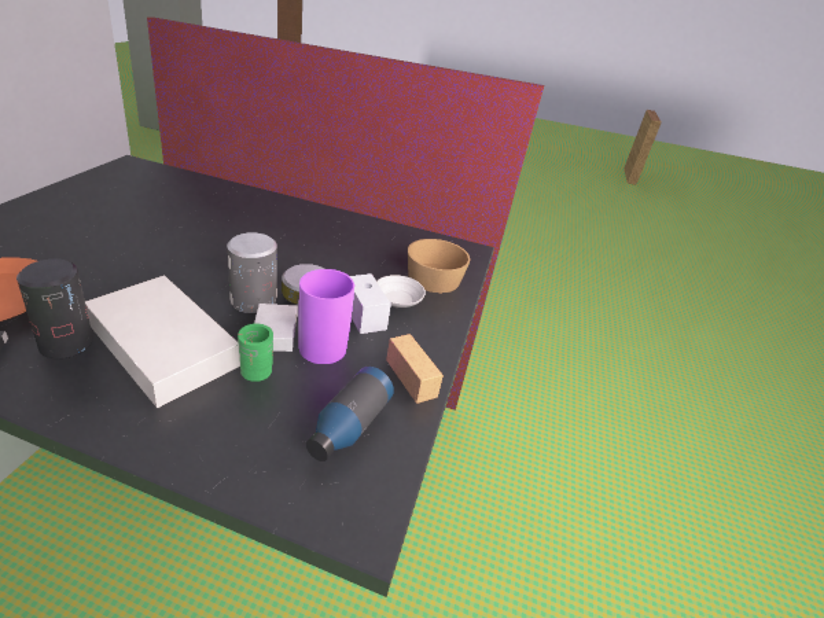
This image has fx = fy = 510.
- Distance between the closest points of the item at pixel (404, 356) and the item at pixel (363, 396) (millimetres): 36
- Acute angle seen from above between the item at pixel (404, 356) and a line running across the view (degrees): 61
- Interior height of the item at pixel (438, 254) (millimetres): 48
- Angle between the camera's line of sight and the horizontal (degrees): 35
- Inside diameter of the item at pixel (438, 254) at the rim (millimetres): 108
